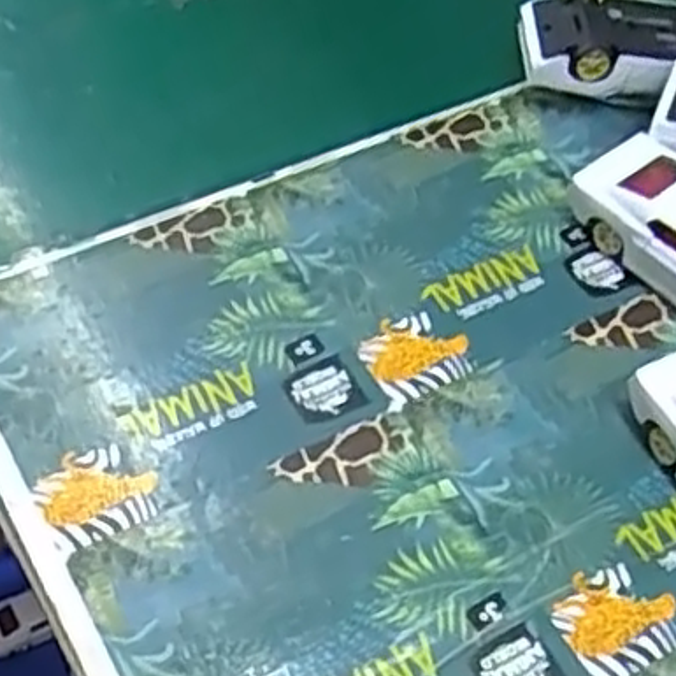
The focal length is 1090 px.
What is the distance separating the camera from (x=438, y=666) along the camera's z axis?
0.38 m

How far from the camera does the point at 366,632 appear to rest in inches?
15.02

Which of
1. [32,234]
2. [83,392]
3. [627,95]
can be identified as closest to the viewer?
[83,392]

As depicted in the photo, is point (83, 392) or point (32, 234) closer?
point (83, 392)

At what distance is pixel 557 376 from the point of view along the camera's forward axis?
45.6 cm

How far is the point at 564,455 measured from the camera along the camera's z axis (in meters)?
0.43

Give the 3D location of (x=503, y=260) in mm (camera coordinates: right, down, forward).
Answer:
(75, -34, 496)

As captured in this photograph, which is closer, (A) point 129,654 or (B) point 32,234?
(A) point 129,654

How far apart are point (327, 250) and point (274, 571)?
0.16 m

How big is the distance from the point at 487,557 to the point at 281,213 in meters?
0.20

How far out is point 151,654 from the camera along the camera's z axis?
1.230 ft

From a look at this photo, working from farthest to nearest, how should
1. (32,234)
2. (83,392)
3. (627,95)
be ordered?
(627,95) > (32,234) > (83,392)

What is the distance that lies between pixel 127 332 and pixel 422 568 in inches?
6.40

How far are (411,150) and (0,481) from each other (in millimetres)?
253

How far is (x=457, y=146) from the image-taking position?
544 mm

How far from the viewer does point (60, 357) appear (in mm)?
458

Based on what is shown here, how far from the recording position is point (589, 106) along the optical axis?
55.8 cm

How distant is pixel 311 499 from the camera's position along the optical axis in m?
0.42

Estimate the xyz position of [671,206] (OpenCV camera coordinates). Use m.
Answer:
(0.143, -0.056, 0.473)

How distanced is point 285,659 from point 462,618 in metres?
0.07

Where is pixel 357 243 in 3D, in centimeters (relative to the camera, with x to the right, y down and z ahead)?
(0.9, -4.3, 50.2)

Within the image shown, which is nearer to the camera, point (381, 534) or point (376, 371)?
point (381, 534)
